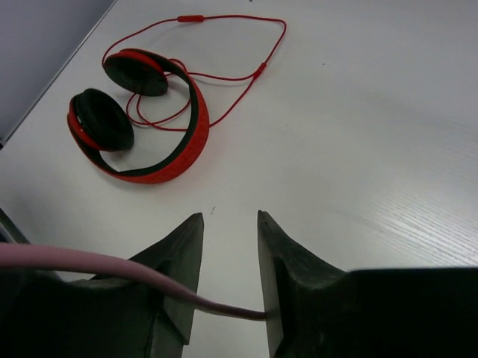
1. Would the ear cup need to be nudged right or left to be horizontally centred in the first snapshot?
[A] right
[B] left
A
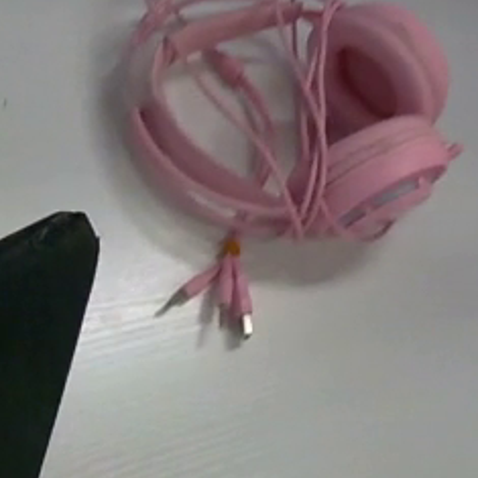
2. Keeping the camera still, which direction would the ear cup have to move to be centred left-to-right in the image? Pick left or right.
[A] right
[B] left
B
